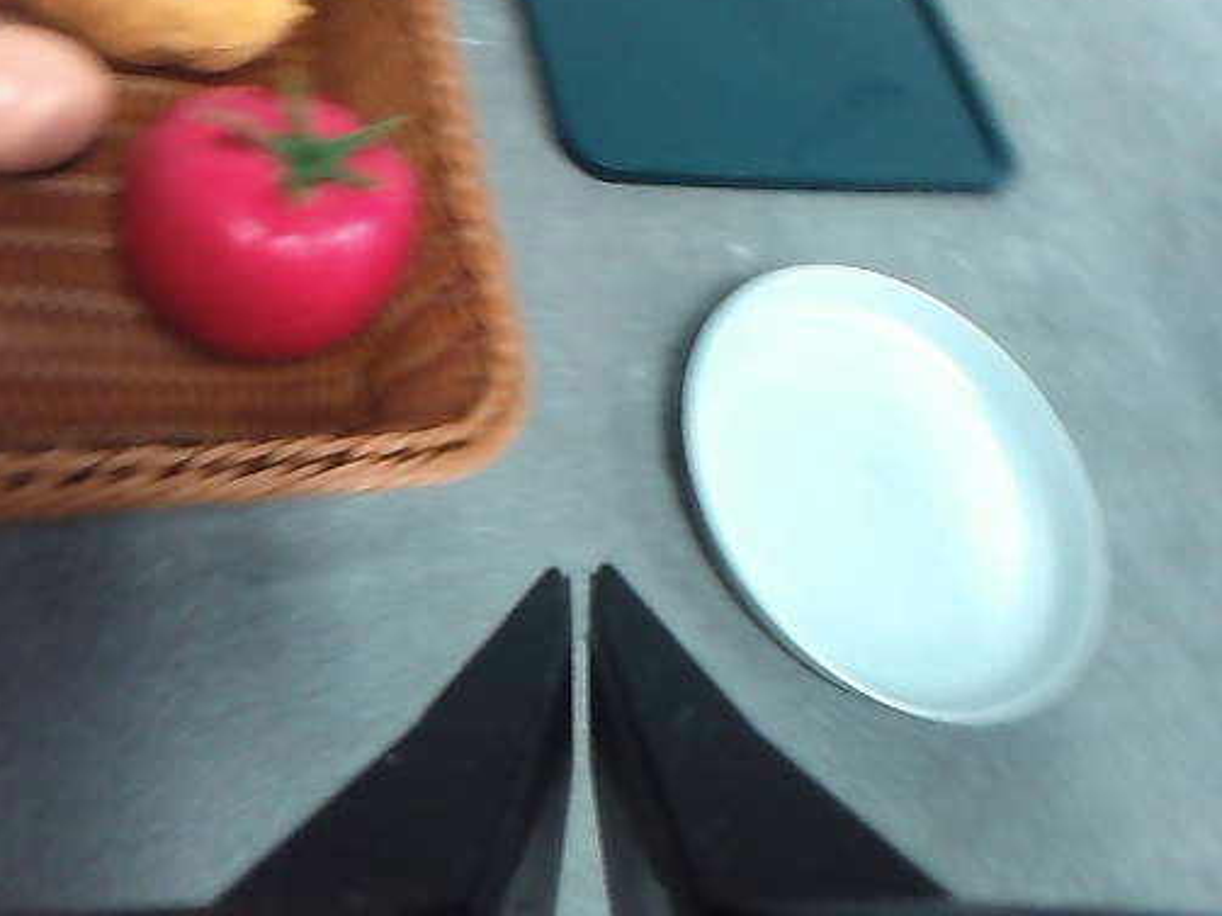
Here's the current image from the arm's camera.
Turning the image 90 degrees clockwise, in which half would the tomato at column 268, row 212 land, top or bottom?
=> top
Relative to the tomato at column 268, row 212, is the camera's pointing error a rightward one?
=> yes
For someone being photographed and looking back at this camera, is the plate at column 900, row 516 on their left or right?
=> left
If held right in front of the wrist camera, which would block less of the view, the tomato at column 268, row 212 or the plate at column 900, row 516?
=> the tomato
